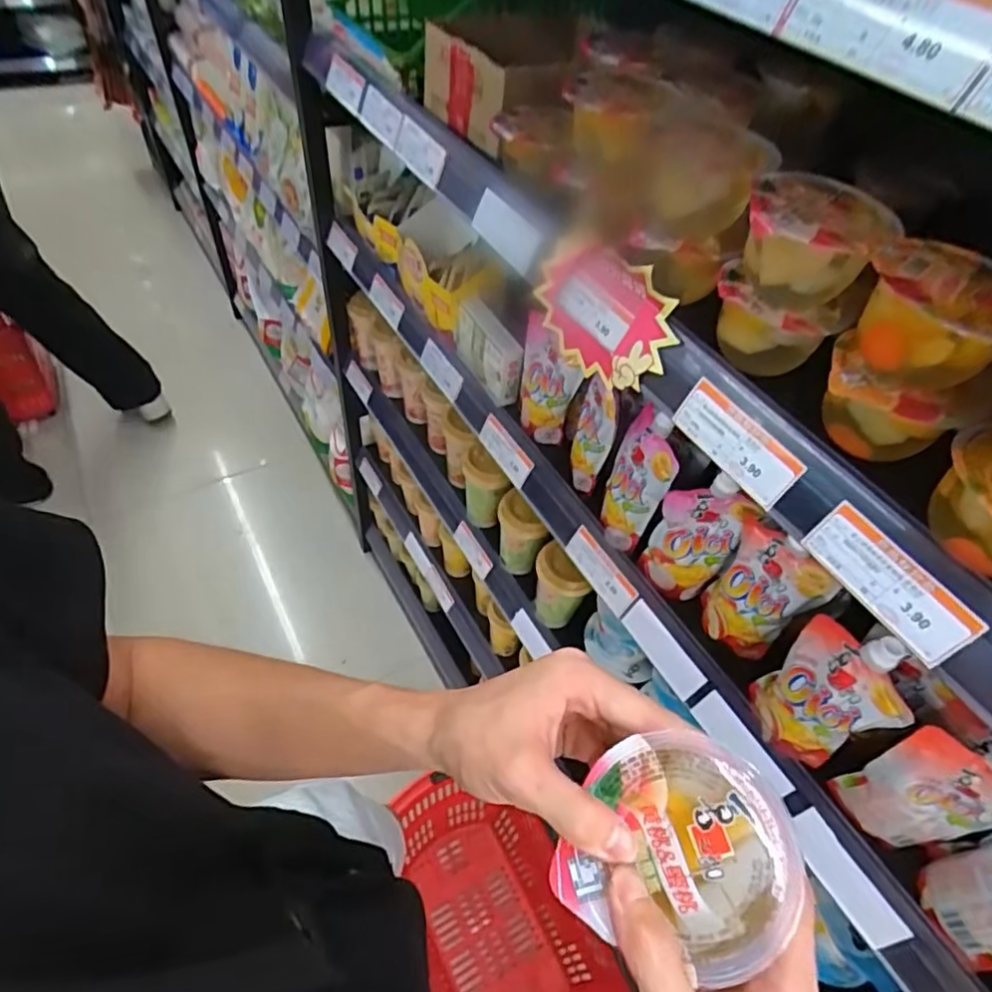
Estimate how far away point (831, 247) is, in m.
0.35
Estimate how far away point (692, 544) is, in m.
0.54
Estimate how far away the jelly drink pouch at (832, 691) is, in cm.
46.1
